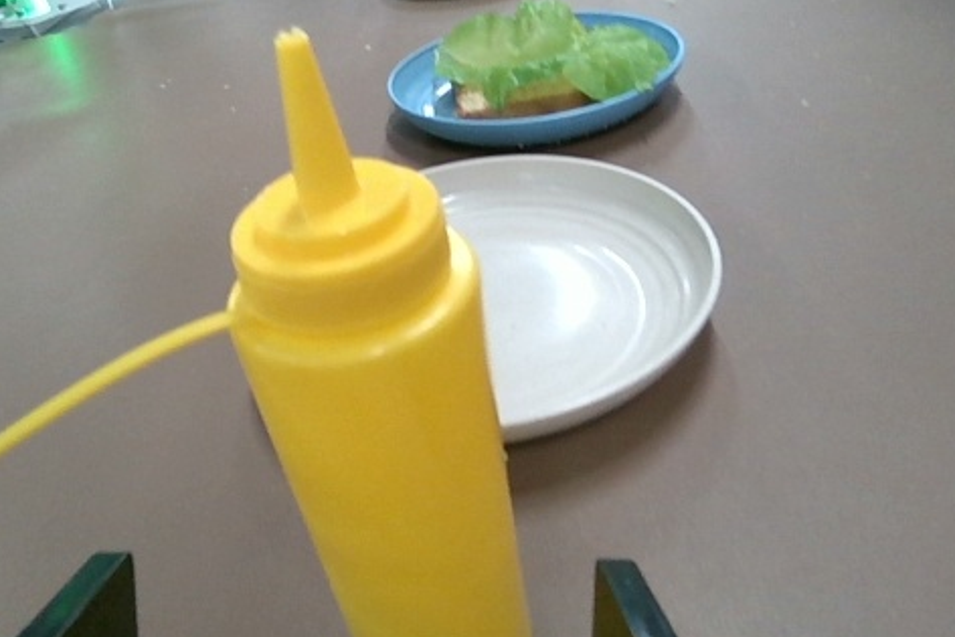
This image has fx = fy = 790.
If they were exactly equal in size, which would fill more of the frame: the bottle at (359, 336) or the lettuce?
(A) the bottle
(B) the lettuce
(A) the bottle
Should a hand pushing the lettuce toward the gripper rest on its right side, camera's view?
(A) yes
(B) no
(A) yes
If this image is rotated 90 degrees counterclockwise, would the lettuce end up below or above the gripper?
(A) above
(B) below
(A) above
